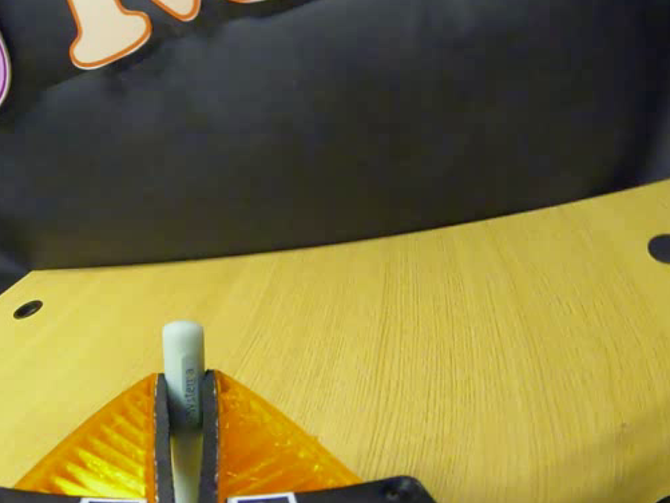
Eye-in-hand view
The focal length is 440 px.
For the log: distance between point (x=162, y=438) and the toothbrush seen at (x=183, y=361)? Tell me briefly.
39mm or so.
For my depth test, please say which of point (x=178, y=30) and the toothbrush seen at (x=183, y=361) is the farther object. Tell me briefly.
Point (x=178, y=30) lies farther out.
If you stretched a string from point (x=178, y=30) straight to point (x=15, y=407), how long would it be? Tell me briefly.
Around 517mm.
